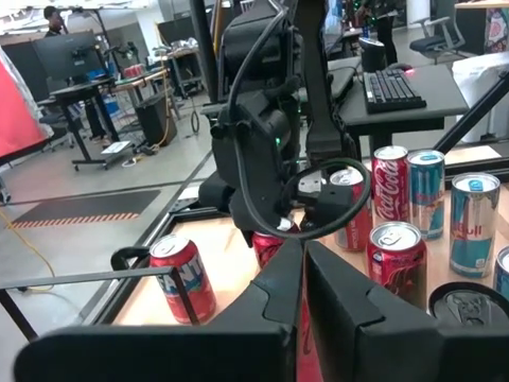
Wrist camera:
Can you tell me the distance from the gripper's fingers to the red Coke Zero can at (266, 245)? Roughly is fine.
33 centimeters.
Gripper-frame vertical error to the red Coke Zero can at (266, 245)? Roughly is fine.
16 centimeters down.
